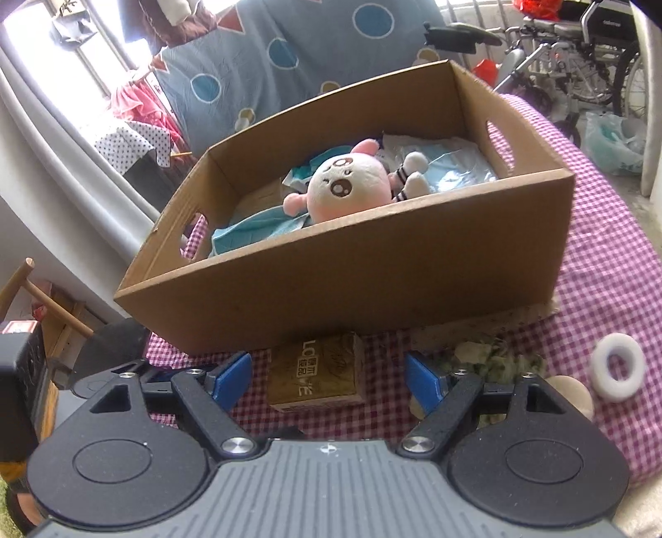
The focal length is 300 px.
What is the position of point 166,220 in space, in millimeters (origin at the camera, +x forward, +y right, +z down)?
(328, -193, -74)

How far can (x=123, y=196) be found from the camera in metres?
1.033

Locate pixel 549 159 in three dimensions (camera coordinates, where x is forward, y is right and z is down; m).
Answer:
(0.140, 0.133, -0.074)

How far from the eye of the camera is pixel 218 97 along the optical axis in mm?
1595

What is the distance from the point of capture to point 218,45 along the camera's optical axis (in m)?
1.318

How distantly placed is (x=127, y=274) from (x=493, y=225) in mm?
316

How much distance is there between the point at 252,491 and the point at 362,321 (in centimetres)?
19.6

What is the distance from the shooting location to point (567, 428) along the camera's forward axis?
0.167ft

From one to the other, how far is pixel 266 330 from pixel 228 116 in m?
1.911

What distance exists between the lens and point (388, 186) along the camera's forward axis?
11.38 inches

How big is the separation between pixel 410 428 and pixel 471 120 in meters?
0.343

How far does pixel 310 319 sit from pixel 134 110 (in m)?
2.184

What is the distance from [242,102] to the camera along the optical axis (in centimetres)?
162.4

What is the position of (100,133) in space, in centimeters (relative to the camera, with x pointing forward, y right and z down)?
(109.2, -113.8, -74.4)

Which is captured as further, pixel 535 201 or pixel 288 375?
pixel 288 375

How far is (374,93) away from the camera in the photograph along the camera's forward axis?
33.8 cm

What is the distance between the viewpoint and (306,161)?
421mm

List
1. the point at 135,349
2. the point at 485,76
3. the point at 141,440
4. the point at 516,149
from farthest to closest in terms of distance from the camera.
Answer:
the point at 485,76
the point at 135,349
the point at 516,149
the point at 141,440

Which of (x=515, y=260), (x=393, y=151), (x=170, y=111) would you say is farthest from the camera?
(x=170, y=111)

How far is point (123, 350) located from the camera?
1.648 feet

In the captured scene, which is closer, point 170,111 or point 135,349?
point 135,349

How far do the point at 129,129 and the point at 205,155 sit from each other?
125.6 cm

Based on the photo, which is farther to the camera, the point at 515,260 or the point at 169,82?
the point at 169,82
